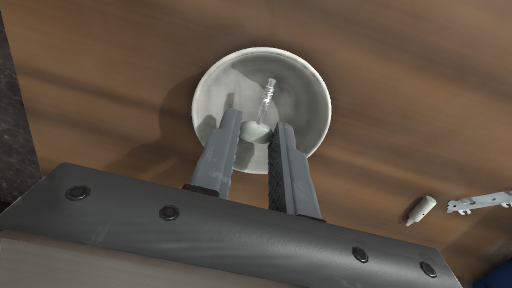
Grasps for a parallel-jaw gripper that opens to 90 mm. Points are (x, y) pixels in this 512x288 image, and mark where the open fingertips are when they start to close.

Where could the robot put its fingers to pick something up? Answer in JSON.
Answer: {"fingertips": [[401, 206], [430, 214]]}

